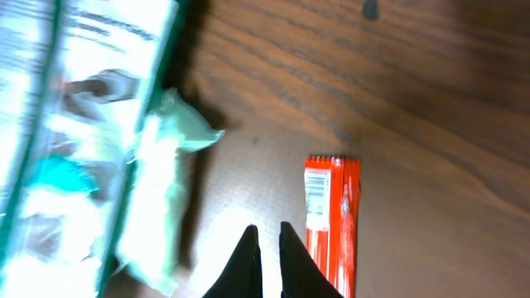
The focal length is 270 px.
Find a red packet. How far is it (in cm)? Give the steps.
Location: (332, 173)
Edges: (306, 226), (356, 226)
Size in the image = 356 − 306 = 50 px
Real size ≈ 3.0 cm
Distance = focal length × real size / size in the image = 270 × 3.0 / 50 = 16.2 cm
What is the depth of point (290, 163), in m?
0.175
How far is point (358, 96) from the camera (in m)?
0.164
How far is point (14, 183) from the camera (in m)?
0.170
